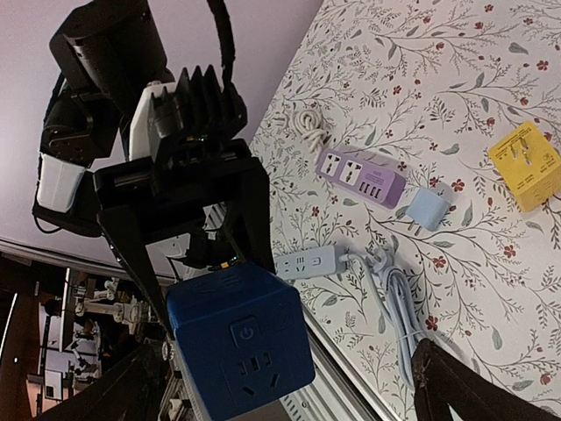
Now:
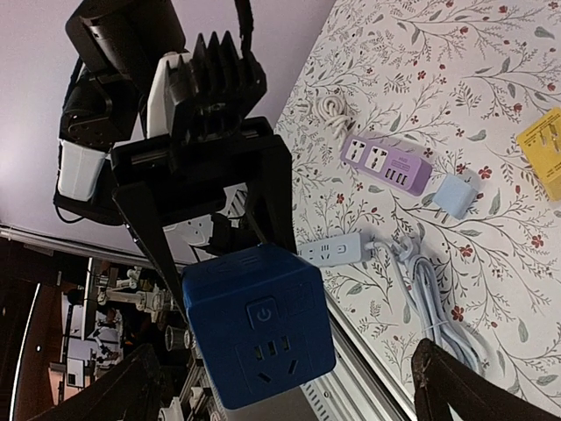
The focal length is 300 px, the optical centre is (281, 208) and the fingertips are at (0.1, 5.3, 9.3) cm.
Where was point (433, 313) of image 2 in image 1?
[407, 323]
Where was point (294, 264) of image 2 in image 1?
[273, 284]
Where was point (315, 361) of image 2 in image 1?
[295, 375]
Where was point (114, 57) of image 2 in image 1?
[96, 76]
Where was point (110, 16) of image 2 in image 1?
[93, 37]
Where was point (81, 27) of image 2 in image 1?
[65, 46]
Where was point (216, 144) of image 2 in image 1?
[196, 167]
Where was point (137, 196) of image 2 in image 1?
[121, 218]
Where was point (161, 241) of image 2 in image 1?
[145, 261]
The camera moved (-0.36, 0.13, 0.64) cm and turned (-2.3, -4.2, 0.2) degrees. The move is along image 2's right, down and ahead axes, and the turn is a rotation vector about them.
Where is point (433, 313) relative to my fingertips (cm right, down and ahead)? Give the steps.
Match in image 1: (407, 323)
Lens distortion: too large to triangulate
Depth by eye ~ 28.9 cm
Right of the camera ~ 16.8 cm
Down from the camera ~ 11.6 cm
From the fingertips = (right, down, depth) - fingertips = (16.8, 11.6, 28.9) - (0.1, 5.3, 9.3) = (16.7, 6.3, 19.6) cm
Between the fingers? no
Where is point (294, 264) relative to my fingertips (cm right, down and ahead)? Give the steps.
Match in image 1: (273, 284)
Lens distortion: small
With the camera's turn undone = (273, 284) rotated by (2.3, 4.2, -0.2) degrees = (295, 271)
Disparity in y = 271 - 264 = 7 px, too small to triangulate
Depth by eye ~ 13.2 cm
Right of the camera = (x - centre x) * depth / focal length = (294 - 281) * 13.2 / 300 = 0.6 cm
Down from the camera = (y - centre y) * depth / focal length = (264 - 208) * 13.2 / 300 = 2.5 cm
From the fingertips = (right, down, depth) - fingertips = (0.6, 2.5, 13.2) - (0.1, 5.3, 9.3) = (0.5, -2.8, 3.9) cm
Between the fingers? no
